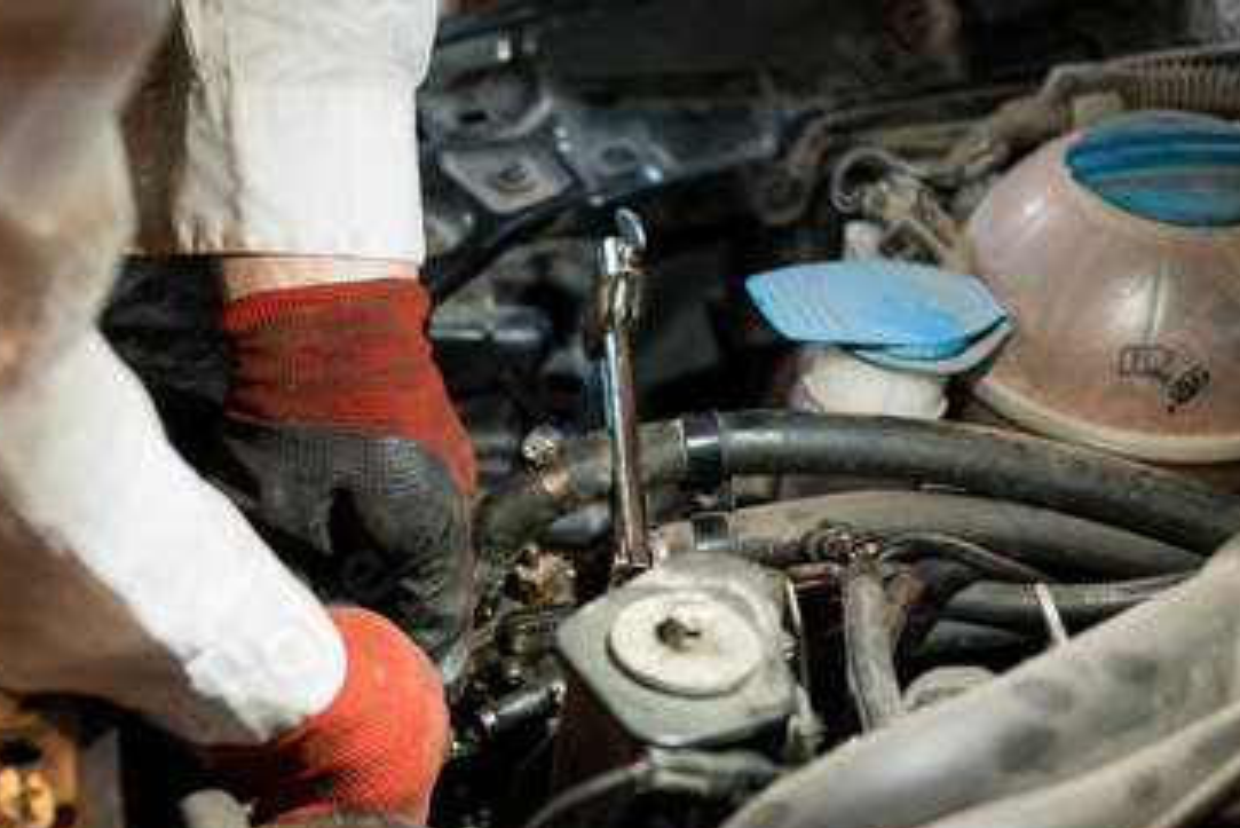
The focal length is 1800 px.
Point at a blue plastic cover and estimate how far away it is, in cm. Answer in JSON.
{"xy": [877, 307], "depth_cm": 84.2}
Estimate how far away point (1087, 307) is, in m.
0.815
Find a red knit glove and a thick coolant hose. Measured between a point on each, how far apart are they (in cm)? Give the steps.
Red knit glove: pixel (355, 455), depth ≈ 73.8 cm
Thick coolant hose: pixel (867, 455), depth ≈ 79.1 cm
Difference across the image ≈ 22.3 cm
Depth difference = 79.1 - 73.8 = 5.3 cm
Distance = √(difference across the image² + depth difference²) = √(22.3² + 5.3²) = 22.9 cm
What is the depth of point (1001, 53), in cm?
110.9
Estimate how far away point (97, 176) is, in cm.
50.9
